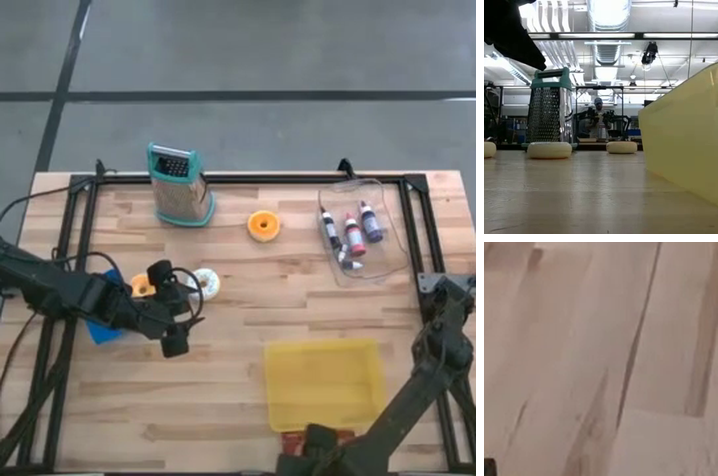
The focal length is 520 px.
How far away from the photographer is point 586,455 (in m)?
0.275

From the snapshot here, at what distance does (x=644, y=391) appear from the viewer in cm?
29.1

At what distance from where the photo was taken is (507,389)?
30.4 cm

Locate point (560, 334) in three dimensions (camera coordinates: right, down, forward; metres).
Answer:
(-0.025, -0.014, 0.320)

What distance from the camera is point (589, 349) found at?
31.2 centimetres

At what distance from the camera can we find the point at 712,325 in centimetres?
30.9

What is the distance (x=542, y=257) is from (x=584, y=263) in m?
0.031

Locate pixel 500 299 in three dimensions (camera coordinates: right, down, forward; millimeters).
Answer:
(-66, -39, 343)

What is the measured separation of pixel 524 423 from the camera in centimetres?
29.0

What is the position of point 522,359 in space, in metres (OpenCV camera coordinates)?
(-0.048, 0.000, 0.315)

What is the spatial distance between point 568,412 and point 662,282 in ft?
0.340

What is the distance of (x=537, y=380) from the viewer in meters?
0.305

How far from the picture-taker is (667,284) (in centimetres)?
33.0

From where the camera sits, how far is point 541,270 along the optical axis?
1.155 feet
